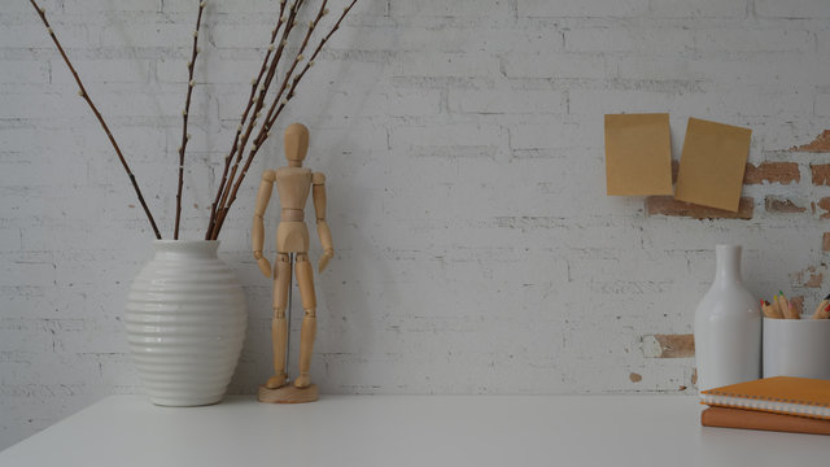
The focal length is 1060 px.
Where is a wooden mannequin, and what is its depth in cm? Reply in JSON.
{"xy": [283, 266], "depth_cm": 120.9}
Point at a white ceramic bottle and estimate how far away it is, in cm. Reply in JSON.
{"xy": [728, 327], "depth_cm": 118.6}
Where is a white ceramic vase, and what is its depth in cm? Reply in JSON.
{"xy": [186, 323], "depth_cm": 115.0}
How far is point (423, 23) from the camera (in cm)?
126.8
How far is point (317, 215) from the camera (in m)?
1.224
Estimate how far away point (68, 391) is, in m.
1.263
